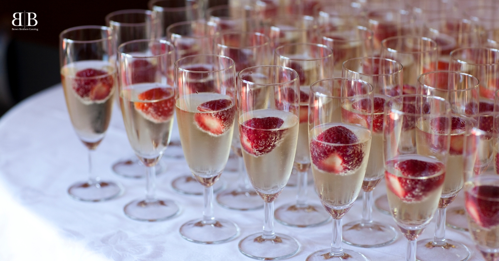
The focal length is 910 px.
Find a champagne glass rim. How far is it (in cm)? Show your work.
Pixel: (416, 96)
Edge pixels: (384, 103), (450, 104)
Span in the image = sqrt((450 - 384)**2 + (104 - 103)**2) = 66 px
Actual span ~ 5.0 cm
Distance = focal length * actual span / span in the image = 910 * 5.0 / 66 = 68.9 cm
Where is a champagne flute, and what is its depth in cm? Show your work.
Pixel: (374, 173)
Edge pixels: (368, 247), (377, 58)
Span in the image = sqrt((377 - 368)**2 + (247 - 58)**2) = 189 px
Actual span ~ 16.8 cm
Distance = focal length * actual span / span in the image = 910 * 16.8 / 189 = 80.9 cm
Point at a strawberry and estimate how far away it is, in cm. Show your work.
Pixel: (413, 184)
Edge pixels: (386, 183), (444, 174)
Span in the image = sqrt((444 - 386)**2 + (183 - 174)**2) = 59 px
Actual span ~ 4.5 cm
Distance = focal length * actual span / span in the image = 910 * 4.5 / 59 = 69.4 cm
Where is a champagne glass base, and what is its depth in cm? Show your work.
Pixel: (209, 231)
Edge pixels: (180, 231), (238, 231)
Span in the image = 238 - 180 = 58 px
Actual span ~ 5.3 cm
Distance = focal length * actual span / span in the image = 910 * 5.3 / 58 = 83.2 cm
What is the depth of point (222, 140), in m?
0.798
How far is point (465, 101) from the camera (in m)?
0.756
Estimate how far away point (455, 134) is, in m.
0.733
